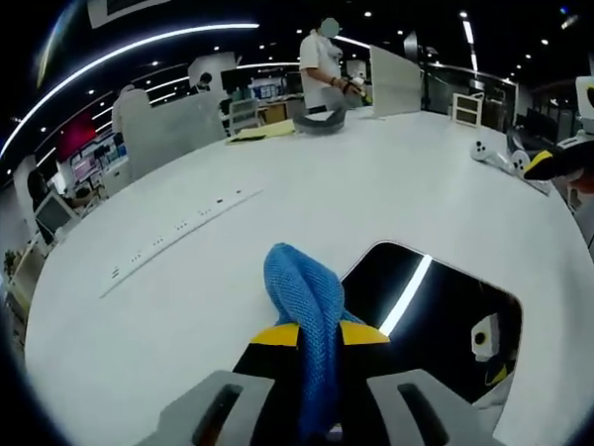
**Question:** How far into the scene is pixel (438,74), counting from the camera?
a) 7.822 m
b) 3.914 m
**Answer:** b) 3.914 m

**Question:** Pixel (403,95) is how far from the camera?
a) 0.462 m
b) 0.231 m
c) 0.115 m
d) 0.926 m
**Answer:** d) 0.926 m

**Question:** How far is pixel (438,74) located from pixel (392,355)?
a) 13.424 m
b) 7.119 m
c) 3.776 m
d) 25.312 m
**Answer:** b) 7.119 m

